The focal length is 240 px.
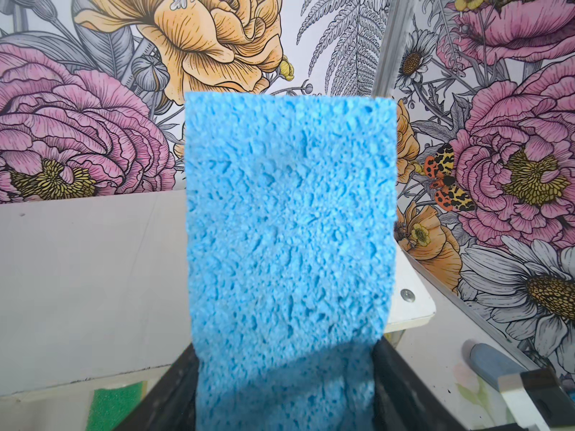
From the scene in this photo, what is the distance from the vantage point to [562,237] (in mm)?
438

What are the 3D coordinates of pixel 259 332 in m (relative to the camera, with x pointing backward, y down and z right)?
(-0.079, 0.035, -0.009)

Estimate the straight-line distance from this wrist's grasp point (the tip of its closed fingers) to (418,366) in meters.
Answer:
0.534

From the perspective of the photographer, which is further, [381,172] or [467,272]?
[467,272]

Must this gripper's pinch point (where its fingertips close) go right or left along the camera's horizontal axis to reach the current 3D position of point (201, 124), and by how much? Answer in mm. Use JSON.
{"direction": "left", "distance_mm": 29}

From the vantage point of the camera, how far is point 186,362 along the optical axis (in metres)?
0.077

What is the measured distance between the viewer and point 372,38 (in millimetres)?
558

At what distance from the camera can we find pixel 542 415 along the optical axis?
0.208 metres

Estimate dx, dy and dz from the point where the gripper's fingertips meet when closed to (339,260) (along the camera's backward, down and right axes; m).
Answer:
(0.015, -0.034, 0.017)

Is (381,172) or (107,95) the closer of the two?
(381,172)

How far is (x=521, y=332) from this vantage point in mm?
551

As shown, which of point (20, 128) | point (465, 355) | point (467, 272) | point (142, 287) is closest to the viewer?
point (142, 287)

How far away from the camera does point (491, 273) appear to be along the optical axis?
22.24 inches

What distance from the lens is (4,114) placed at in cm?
33.0

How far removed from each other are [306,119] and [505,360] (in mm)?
640

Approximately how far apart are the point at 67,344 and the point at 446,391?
0.588m

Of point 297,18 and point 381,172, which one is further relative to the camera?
point 297,18

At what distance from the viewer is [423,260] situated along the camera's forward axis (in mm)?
723

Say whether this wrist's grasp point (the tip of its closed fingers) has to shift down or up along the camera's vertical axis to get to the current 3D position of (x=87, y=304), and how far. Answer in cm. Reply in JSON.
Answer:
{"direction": "down", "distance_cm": 2.1}

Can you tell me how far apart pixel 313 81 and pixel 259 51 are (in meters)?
0.142

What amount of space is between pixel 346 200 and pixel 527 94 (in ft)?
1.824

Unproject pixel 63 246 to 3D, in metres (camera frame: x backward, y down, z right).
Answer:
(-0.249, 0.030, -0.227)

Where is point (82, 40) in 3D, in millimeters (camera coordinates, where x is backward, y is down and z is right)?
(-327, -224, -280)

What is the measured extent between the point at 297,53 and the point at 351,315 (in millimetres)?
532

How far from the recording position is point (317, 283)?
80mm

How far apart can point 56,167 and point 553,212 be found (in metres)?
0.859

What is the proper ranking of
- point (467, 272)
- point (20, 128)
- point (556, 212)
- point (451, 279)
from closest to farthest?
point (20, 128) → point (556, 212) → point (467, 272) → point (451, 279)
